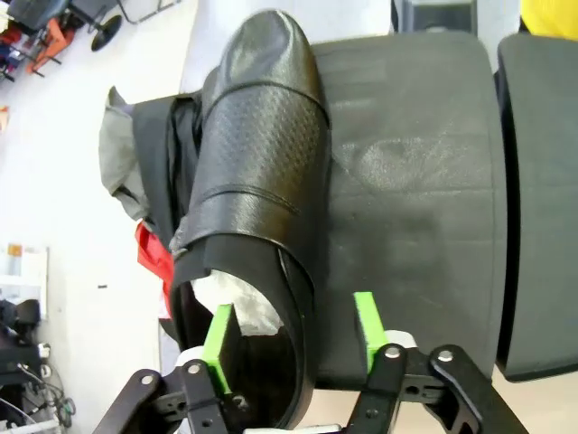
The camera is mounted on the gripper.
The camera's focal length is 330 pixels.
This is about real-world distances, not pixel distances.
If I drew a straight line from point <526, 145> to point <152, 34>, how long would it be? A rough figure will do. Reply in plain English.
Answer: ~2.30 meters
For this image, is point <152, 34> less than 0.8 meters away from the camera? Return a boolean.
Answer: False
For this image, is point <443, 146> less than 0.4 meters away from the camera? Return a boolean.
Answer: True
